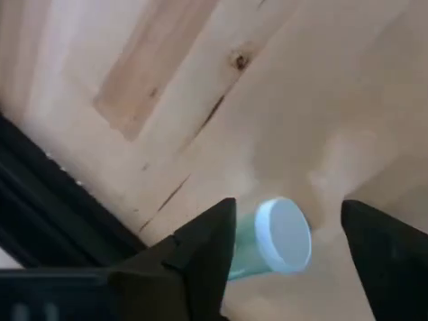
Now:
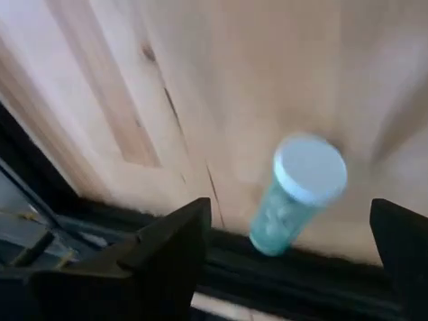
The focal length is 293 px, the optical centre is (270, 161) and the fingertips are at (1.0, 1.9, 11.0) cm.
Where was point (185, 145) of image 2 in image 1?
[184, 147]
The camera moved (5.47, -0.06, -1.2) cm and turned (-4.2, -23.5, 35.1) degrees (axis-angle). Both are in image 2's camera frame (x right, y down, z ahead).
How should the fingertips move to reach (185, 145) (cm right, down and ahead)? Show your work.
Same point in image 1: (184, 147)
Lens distortion: small
Corrected for the turn = (184, 147) rotated by (4.2, 23.5, -35.1) degrees = (300, 142)
Shift in x = 300 - 185 = 115 px
Pixels from centre = 300 - 270 = 30 px
Depth = (focal length × move right - pixels from centre × move ahead) / shift = (293 × 5.47 - 30 × (-1.2)) / 115 = (1602.71 - (-36)) / 115 = 1638.71 / 115 = 14.2 cm
Right of the camera = (x - centre x) × depth / focal length = (185 - 270) × 14.2 / 293 = -4.1 cm
Down from the camera = (y - centre y) × depth / focal length = (145 - 161) × 14.2 / 293 = -0.8 cm
From the fingertips = (right, down, depth) - fingertips = (-4.1, -0.8, 14.2) - (1.0, 1.9, 11.0) = (-5.1, -2.7, 3.2) cm
Between the fingers? no
